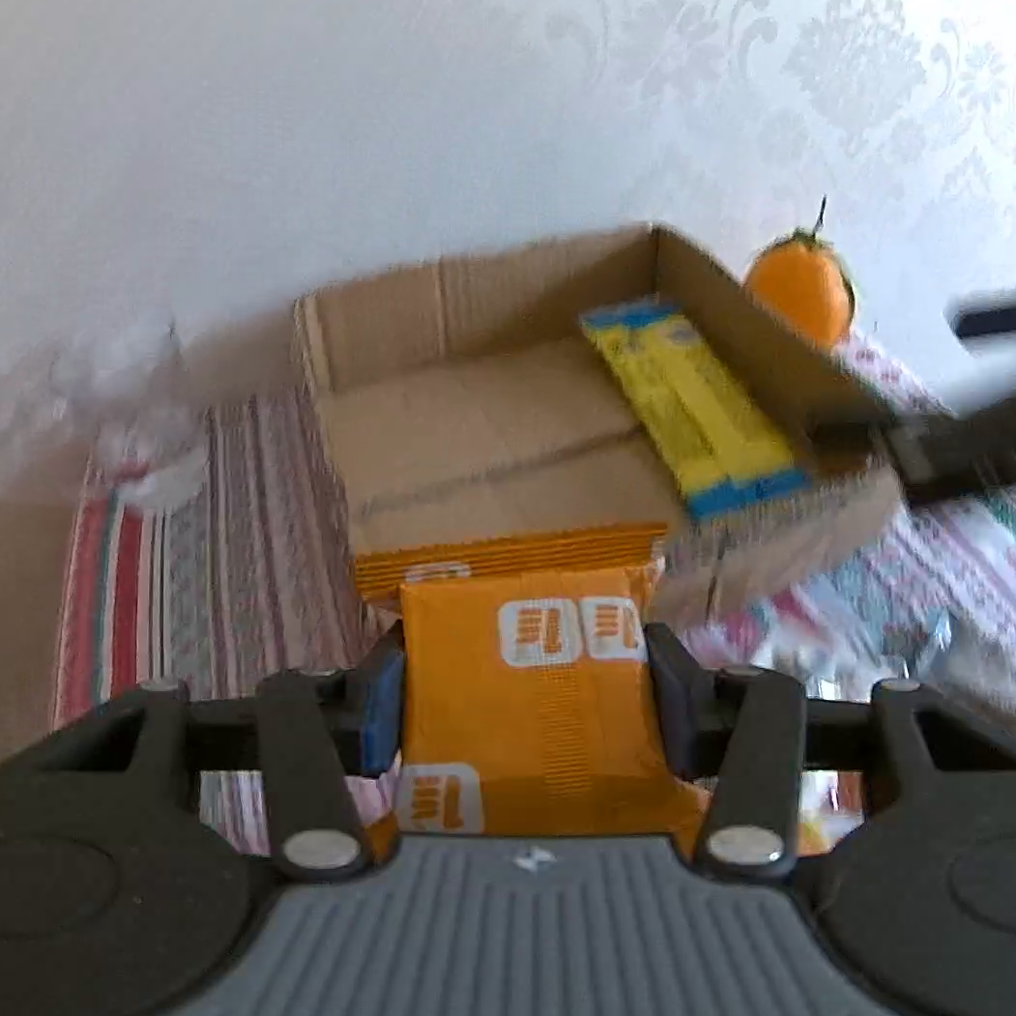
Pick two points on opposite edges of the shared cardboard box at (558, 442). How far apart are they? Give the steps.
Physical size ≈ 27.3 cm
Edges: (341, 484), (862, 384)
Apparent size = √((862 - 341)² + (484 - 384)²) = 531 px
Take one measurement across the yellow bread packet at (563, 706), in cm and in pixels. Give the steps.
Physical size ≈ 4.3 cm
Edges: (405, 702), (653, 709)
Apparent size = √((653 - 405)² + (709 - 702)²) = 248 px
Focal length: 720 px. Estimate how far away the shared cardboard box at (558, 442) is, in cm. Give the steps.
Distance = focal length · physical size / apparent size = 720 · 27.3 / 531 = 37.0 cm
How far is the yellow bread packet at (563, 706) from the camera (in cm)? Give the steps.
Distance = focal length · physical size / apparent size = 720 · 4.3 / 248 = 12.5 cm
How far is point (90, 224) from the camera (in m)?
0.341
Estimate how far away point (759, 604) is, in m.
0.315
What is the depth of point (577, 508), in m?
0.356
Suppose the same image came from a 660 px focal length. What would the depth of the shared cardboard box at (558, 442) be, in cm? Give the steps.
Distance = focal length · physical size / apparent size = 660 · 27.3 / 531 = 33.9 cm
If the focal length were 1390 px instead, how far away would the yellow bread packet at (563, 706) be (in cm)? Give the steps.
Distance = focal length · physical size / apparent size = 1390 · 4.3 / 248 = 24.1 cm
